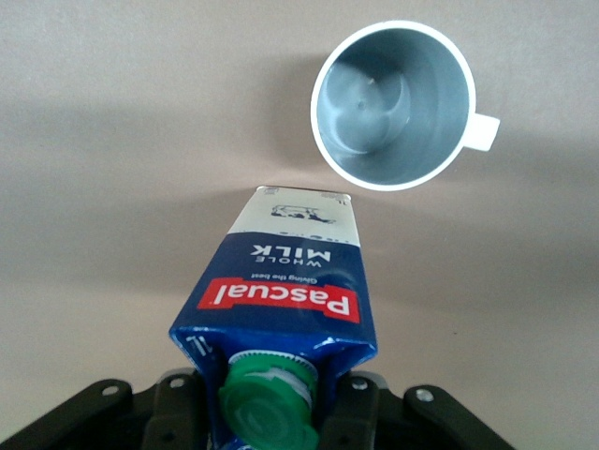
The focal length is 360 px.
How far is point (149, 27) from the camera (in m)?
0.250
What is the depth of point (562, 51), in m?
0.257
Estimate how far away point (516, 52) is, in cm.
25.7
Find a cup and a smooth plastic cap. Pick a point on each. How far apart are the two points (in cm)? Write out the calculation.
Cup: at (394, 116), depth ≈ 26.8 cm
Smooth plastic cap: at (267, 396), depth ≈ 10.7 cm
Gap in the image plane ≈ 15.4 cm
Depth gap = 26.8 - 10.7 = 16.1 cm
Straight-line distance = sqrt(gap in the image plane^2 + depth gap^2) = sqrt(15.4^2 + 16.1^2) = 22.3 cm
